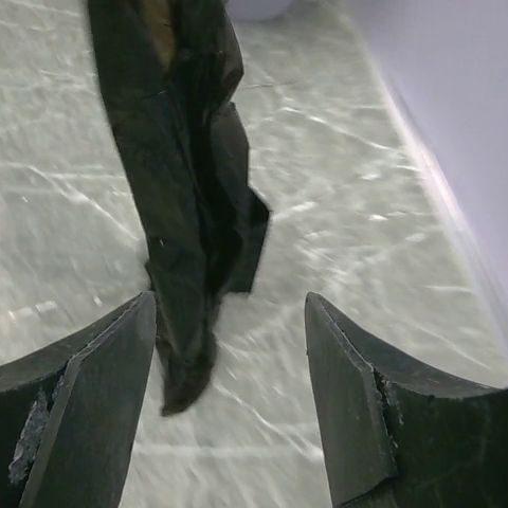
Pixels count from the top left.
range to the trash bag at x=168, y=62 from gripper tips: 11.5 centimeters
